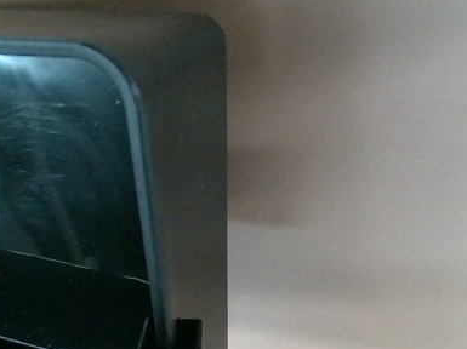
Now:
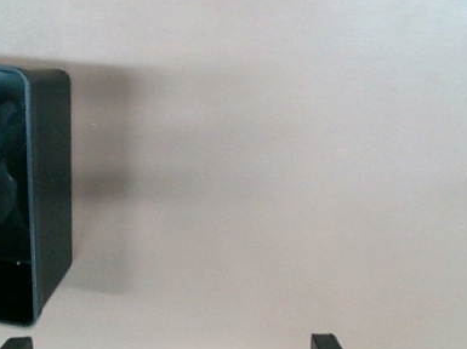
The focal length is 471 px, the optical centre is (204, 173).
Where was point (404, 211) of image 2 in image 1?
[394, 292]
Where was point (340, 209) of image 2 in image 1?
[290, 286]
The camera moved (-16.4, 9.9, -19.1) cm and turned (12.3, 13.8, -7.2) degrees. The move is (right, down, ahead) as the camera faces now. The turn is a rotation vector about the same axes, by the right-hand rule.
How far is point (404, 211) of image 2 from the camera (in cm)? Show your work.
Same point in image 1: (394, 292)
Lens distortion: small
Corrected for the turn = (394, 292) rotated by (-12.3, -13.8, 7.2) degrees = (259, 413)
Disparity in y = 413 − 211 = 202 px
Pixels from centre = 413 − 173 = 240 px
Depth = (focal length × move down − pixels from centre × move ahead) / disparity = (471 × 9.9 − 240 × (-19.1)) / 202 = (4662.9 − (-4584)) / 202 = 9246.9 / 202 = 45.8 cm
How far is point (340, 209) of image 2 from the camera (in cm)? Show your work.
Same point in image 1: (290, 286)
Lens distortion: small
Corrected for the turn = (290, 286) rotated by (-12.3, -13.8, 7.2) degrees = (155, 402)
Disparity in y = 402 − 209 = 193 px
Pixels from centre = 402 − 173 = 229 px
Depth = (focal length × move down − pixels from centre × move ahead) / disparity = (471 × 9.9 − 229 × (-19.1)) / 193 = (4662.9 − (-4373.9)) / 193 = 9036.8 / 193 = 46.8 cm
